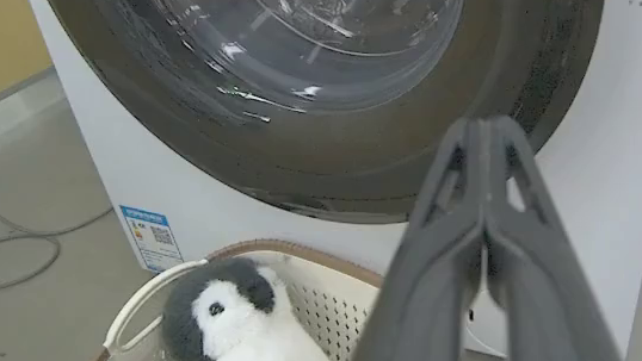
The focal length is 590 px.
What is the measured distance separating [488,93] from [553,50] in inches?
2.62

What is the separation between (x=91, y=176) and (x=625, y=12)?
97.7cm

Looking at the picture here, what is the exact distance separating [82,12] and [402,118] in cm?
30.3

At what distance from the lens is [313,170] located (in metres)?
0.546

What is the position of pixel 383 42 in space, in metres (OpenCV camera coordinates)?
(0.052, -0.119, 0.505)

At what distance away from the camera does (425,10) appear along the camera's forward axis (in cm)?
46.7

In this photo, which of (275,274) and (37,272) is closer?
(275,274)

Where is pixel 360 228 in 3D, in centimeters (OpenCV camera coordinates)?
(4.1, 4.8, 61.3)

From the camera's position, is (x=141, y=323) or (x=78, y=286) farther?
(x=78, y=286)

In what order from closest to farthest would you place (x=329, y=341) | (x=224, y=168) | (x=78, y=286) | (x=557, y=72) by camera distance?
(x=557, y=72)
(x=224, y=168)
(x=329, y=341)
(x=78, y=286)

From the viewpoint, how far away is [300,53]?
560 millimetres

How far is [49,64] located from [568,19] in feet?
4.008

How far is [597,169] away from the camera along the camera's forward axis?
44.4 cm

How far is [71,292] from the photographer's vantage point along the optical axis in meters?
0.912

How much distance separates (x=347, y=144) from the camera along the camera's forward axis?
51.6cm

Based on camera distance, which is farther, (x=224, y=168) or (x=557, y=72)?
(x=224, y=168)

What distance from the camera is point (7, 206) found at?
1105 mm

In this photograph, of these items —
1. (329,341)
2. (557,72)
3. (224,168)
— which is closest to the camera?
(557,72)

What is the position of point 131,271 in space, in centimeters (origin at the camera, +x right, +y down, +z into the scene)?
(-25.2, 12.1, 92.3)

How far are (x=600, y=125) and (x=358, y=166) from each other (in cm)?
20.6

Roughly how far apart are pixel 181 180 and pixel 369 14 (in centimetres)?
30.8

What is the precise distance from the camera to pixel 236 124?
0.566 m

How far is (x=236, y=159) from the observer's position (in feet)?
1.918
